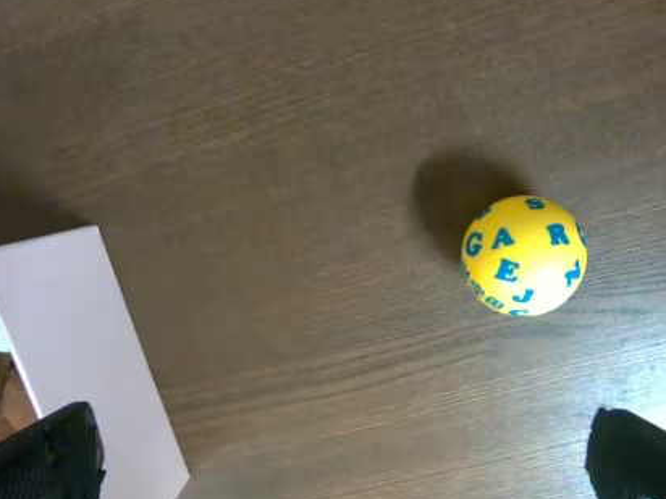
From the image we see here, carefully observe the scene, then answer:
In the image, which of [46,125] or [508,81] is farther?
[46,125]

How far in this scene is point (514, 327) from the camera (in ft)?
1.078

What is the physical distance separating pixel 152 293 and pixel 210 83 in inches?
5.54

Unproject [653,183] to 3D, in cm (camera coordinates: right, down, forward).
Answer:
(19.3, -4.0, 30.5)

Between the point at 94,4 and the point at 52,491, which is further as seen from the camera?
the point at 94,4

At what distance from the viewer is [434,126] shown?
31.3 centimetres

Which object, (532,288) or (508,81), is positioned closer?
(532,288)

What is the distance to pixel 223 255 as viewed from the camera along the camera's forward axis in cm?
34.1

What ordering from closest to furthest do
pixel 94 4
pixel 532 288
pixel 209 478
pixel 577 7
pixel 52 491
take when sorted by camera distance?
pixel 52 491, pixel 532 288, pixel 577 7, pixel 94 4, pixel 209 478

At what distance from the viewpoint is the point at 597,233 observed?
31.4cm

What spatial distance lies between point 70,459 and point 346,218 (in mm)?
253

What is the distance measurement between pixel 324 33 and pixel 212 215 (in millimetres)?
132

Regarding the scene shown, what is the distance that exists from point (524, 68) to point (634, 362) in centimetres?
19.6

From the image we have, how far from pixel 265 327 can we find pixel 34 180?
178 millimetres

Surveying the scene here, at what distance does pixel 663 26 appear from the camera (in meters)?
0.290

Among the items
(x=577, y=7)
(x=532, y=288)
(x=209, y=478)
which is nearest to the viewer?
(x=532, y=288)

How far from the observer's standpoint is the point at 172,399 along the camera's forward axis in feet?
1.186

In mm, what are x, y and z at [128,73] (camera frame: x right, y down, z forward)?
(-127, -110, 327)

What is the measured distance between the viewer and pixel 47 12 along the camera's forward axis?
327mm

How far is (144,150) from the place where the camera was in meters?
0.335

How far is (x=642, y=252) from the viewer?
31.3 cm

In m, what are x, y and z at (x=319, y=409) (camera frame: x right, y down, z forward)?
(-0.009, 0.106, 0.352)

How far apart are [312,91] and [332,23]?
1.62 inches
